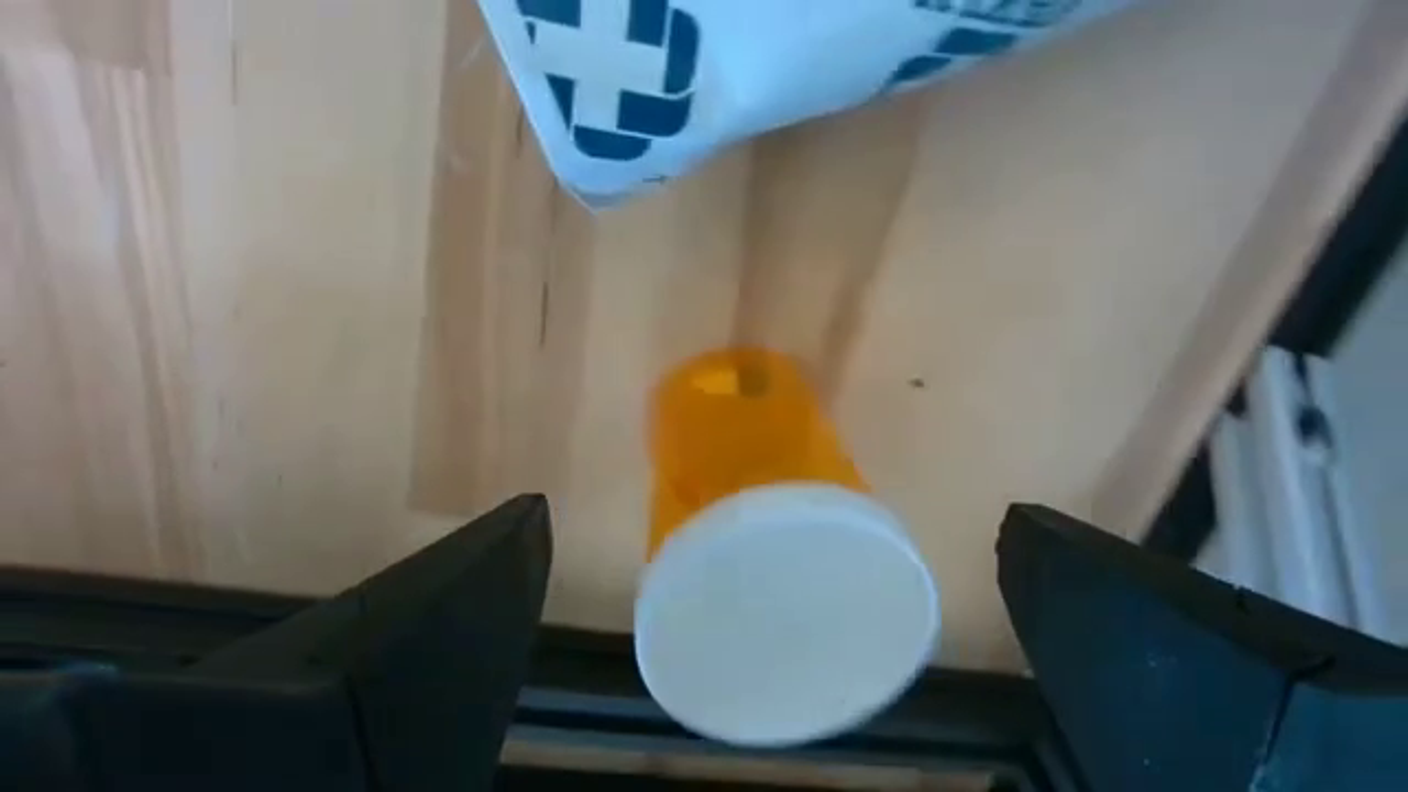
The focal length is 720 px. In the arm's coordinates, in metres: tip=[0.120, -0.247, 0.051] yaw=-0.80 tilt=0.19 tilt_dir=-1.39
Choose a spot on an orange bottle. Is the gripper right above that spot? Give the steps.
Orange bottle: at (757, 529)
Going straight down, the gripper lands at: (767, 506)
Gap right in the image ≈ -0.002 m
Gap up in the image ≈ -0.004 m
Image right, in the arm's axes = (cos(yaw), sin(yaw)) = (cos(-0.80), sin(-0.80)) = (0.697, -0.717)
Image up, in the arm's axes = (-sin(yaw), cos(yaw)) = (0.717, 0.697)
Move = gap right · image right + gap up · image up = -0.002 · (0.697, -0.717) + (-0.004) · (0.717, 0.697) = (-0.004, -0.001) m
Goal = tip + move = (0.120, -0.247) + (-0.004, -0.001) = (0.116, -0.248) m
Length of the move = √((-0.004)² + (-0.001)²) = 0.004 m
Lined up (within 0.02 m)? 0.004 < 0.02, so yes
